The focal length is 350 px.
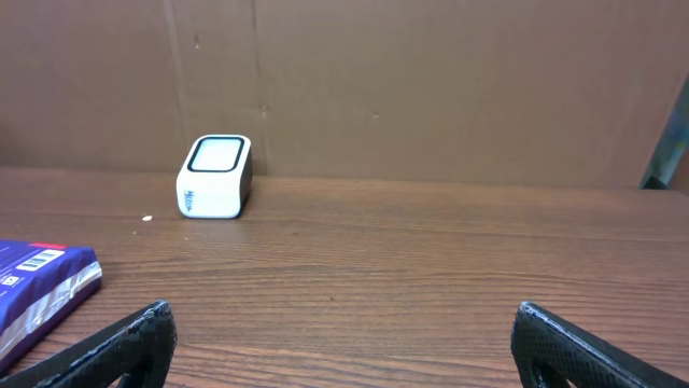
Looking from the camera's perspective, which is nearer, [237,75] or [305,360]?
[305,360]

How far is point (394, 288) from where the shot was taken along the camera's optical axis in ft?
1.232

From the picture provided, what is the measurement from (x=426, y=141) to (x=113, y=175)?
22.72 inches

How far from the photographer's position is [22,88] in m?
0.617

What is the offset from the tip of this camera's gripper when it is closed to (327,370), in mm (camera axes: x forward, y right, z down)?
(190, -11, 110)

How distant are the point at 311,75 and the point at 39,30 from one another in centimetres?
45.6

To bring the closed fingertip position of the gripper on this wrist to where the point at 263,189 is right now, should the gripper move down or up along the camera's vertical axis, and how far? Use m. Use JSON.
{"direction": "up", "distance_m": 0.041}

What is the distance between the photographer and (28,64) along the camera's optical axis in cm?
59.7

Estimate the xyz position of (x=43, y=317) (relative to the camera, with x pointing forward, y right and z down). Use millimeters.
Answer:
(303, -261, 109)

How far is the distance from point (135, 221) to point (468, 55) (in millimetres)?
557

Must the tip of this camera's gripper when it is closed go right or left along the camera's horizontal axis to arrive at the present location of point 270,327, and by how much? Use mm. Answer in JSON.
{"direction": "left", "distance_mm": 66}

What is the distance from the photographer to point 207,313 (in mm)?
340

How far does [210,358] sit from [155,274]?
14.7 cm

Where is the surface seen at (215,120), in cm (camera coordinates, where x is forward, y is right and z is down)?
(61.6, -22.2, -12.8)

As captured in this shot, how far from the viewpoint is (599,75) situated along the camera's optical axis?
543 mm

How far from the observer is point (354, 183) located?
62.4 cm

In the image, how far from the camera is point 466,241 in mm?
458

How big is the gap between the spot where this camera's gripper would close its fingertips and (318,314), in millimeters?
260

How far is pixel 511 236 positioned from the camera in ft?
1.545

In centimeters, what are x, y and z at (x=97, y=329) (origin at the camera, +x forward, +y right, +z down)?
(31.8, -22.4, 12.6)

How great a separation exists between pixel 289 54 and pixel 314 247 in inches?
12.55

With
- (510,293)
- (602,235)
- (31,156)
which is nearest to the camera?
(510,293)

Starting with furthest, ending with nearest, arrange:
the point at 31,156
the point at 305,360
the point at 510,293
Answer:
the point at 31,156 → the point at 510,293 → the point at 305,360

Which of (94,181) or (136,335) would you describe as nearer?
(136,335)

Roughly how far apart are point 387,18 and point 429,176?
0.892 ft

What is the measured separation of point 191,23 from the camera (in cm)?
55.0

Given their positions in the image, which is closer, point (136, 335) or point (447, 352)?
point (136, 335)
